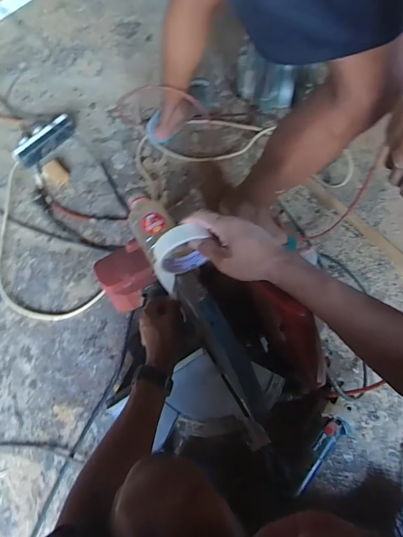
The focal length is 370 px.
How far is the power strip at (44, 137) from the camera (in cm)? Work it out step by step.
Edges: (17, 161), (71, 117)
Actual size across the line of sight ≈ 20.4 cm
Apparent size = sqrt((71 - 17)^2 + (161 - 117)^2) = 70 px
Depth = focal length * actual size / apparent size = 370 * 20.4 / 70 = 107.8 cm
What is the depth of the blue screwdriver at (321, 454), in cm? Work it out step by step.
Edges: (345, 428), (296, 495)
Actual size across the line of sight ≈ 15.9 cm
Apparent size = sqrt((345 - 296)^2 + (495 - 428)^2) = 83 px
Depth = focal length * actual size / apparent size = 370 * 15.9 / 83 = 70.9 cm
